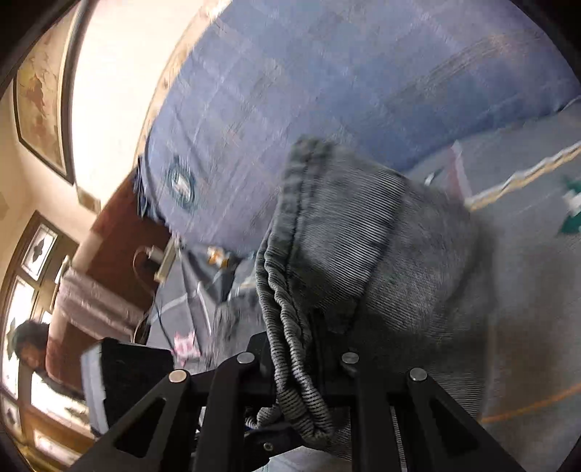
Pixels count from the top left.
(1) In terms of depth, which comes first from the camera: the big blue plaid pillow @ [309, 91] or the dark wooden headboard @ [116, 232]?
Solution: Should be the big blue plaid pillow.
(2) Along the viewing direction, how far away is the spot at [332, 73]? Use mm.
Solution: Somewhere near 238 mm.
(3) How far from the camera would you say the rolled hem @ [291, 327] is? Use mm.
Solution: I'd say 87 mm.
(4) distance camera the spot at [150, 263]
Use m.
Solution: Roughly 0.664 m.
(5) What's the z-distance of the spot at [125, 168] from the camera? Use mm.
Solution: The camera is 879 mm from the spot at [125, 168].
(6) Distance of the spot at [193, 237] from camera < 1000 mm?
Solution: Yes
